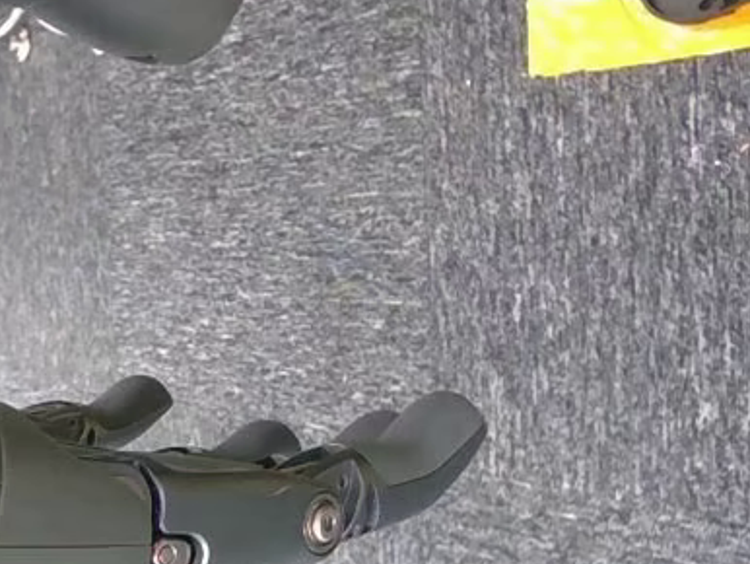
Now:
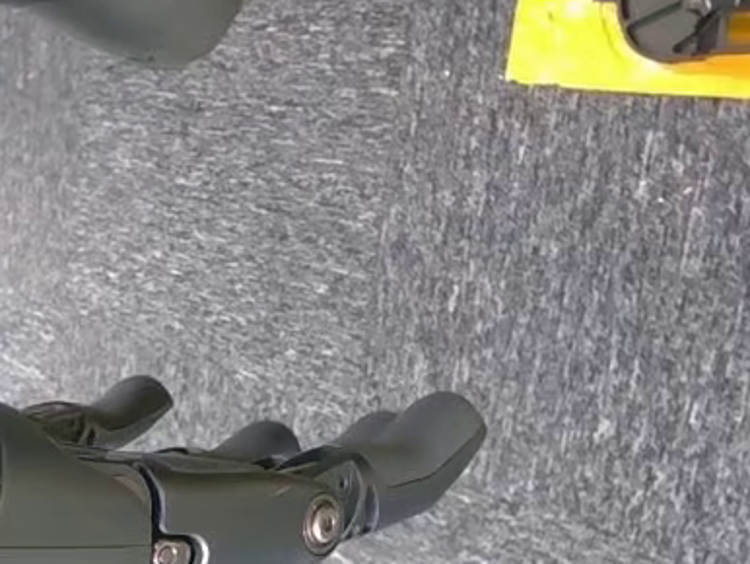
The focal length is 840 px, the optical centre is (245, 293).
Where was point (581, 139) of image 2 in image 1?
[620, 118]
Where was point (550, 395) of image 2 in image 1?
[640, 388]
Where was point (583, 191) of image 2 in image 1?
[633, 170]
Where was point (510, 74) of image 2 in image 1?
[533, 70]
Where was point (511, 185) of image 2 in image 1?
[556, 180]
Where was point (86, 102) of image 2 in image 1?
[112, 185]
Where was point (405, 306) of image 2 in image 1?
[468, 325]
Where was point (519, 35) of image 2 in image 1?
[535, 30]
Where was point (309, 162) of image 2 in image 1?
[344, 199]
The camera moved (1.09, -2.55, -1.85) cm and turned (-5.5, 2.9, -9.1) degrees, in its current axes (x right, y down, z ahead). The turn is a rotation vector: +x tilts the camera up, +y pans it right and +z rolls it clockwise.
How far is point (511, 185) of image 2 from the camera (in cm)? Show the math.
Same point in image 1: (556, 180)
Lens distortion: small
Without the rotation = (556, 180) rotated by (5.5, -2.9, 9.1) degrees = (533, 147)
Disparity in y = 147 − 185 = -38 px
Pixels from centre = 147 − 293 = -146 px
Depth = (focal length × move down − pixels from centre × move ahead) / disparity = (840 × (-2.55) − (-146) × (-1.85)) / (-38) = (-2142 − 270.1) / (-38) = -2412.1 / (-38) = 63.5 cm
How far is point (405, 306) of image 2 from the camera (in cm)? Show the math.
Same point in image 1: (468, 325)
Lens distortion: small
Without the rotation = (468, 325) rotated by (5.5, -2.9, 9.1) degrees = (422, 276)
Disparity in y = 276 − 306 = -30 px
Pixels from centre = 276 − 293 = -17 px
Depth = (focal length × move down − pixels from centre × move ahead) / disparity = (840 × (-2.55) − (-17) × (-1.85)) / (-30) = (-2142 − 31.45) / (-30) = -2173.45 / (-30) = 72.4 cm
